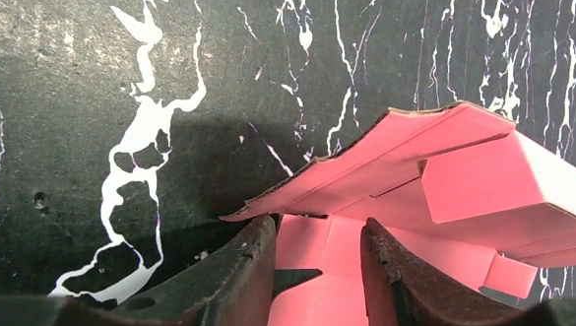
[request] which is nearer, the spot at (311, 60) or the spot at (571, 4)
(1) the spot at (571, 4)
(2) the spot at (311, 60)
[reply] 2
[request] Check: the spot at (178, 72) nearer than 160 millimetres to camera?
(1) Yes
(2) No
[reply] 1
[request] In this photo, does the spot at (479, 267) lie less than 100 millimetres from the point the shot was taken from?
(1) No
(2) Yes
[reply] 1
